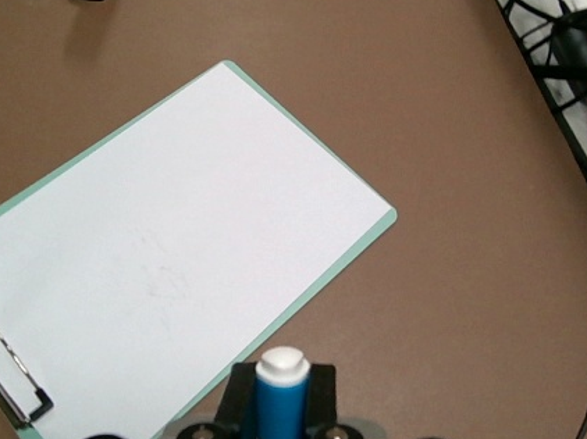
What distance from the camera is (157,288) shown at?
0.409 m

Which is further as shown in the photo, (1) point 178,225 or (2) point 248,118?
(2) point 248,118

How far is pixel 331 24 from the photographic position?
20.85 inches

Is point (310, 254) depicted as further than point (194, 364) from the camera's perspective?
Yes

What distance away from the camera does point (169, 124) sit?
0.472 m

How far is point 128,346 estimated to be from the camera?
15.35 inches

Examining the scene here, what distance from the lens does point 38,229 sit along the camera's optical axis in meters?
0.427

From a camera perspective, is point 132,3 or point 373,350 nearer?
point 373,350

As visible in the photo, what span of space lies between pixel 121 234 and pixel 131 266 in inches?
1.13

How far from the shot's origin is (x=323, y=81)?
0.498m

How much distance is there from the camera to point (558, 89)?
508 mm

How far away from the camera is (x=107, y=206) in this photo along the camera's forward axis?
1.433ft

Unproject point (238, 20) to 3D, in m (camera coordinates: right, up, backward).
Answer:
(-0.054, 0.197, -0.529)

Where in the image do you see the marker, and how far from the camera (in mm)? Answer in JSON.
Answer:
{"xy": [284, 425], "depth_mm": 155}

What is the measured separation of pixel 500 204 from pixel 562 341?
0.119 metres

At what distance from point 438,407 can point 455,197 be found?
0.561ft

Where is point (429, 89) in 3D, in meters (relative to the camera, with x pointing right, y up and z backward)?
(0.128, 0.123, -0.498)

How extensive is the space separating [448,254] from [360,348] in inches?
4.13
